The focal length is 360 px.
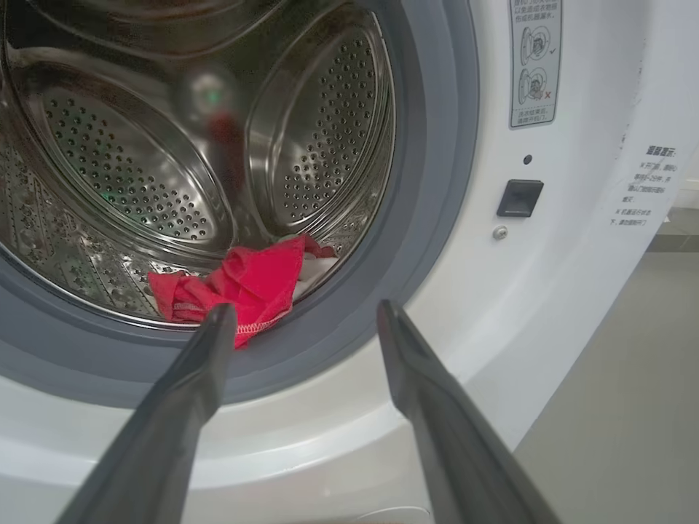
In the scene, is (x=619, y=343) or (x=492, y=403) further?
(x=619, y=343)

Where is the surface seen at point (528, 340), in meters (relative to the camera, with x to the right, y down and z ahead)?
(0.130, 0.058, 0.267)

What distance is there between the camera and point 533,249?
0.796ft

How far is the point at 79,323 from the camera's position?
0.256 meters

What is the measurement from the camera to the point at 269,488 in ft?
0.982

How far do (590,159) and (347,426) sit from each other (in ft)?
0.837

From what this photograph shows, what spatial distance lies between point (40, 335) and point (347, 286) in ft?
0.728

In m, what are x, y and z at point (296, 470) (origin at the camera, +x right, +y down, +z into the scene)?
(-0.044, 0.182, 0.292)

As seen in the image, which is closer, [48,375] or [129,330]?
[48,375]

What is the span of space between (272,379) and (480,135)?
0.207 meters

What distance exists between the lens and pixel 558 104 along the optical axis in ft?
0.648

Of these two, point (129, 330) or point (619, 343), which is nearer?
point (129, 330)

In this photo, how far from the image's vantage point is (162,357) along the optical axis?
262mm

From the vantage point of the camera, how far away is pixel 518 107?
19.4 cm

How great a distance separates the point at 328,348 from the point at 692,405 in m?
0.908

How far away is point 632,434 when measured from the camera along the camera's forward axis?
670 millimetres

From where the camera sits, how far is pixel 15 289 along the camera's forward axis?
22.8 cm
